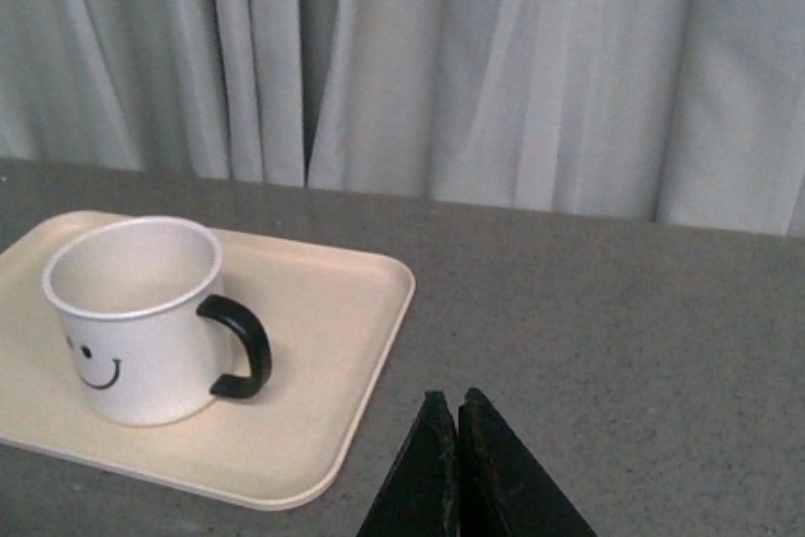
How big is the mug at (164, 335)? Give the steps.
True size ≈ 11.9 cm
Edges: (120, 223), (194, 412)
Apparent size = √((194 − 120)² + (412 − 223)²) = 203 px
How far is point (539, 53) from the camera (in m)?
0.529
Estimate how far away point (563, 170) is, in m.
0.602
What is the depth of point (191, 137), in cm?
66.0
